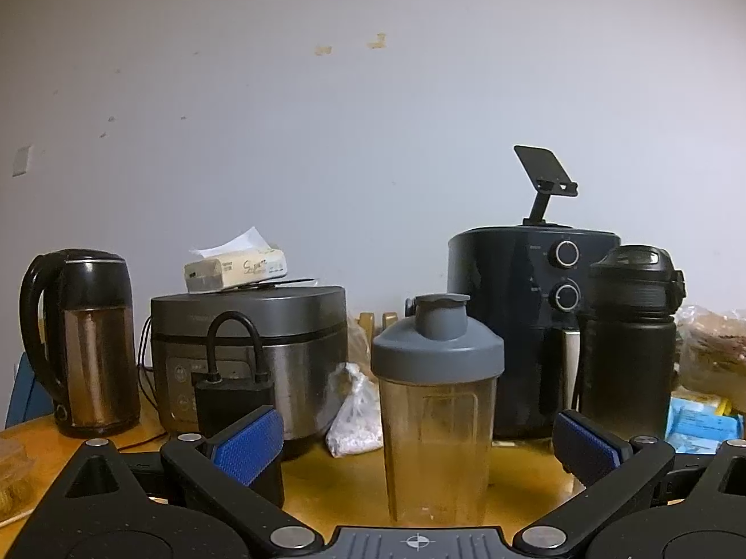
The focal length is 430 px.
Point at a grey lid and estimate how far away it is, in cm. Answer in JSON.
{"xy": [434, 347], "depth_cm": 25.9}
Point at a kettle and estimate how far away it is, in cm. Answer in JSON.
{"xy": [84, 367], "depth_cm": 46.1}
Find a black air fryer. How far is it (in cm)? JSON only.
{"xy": [523, 275], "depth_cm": 52.8}
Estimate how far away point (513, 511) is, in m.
0.365
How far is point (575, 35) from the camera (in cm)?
92.6
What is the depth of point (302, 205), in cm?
92.9
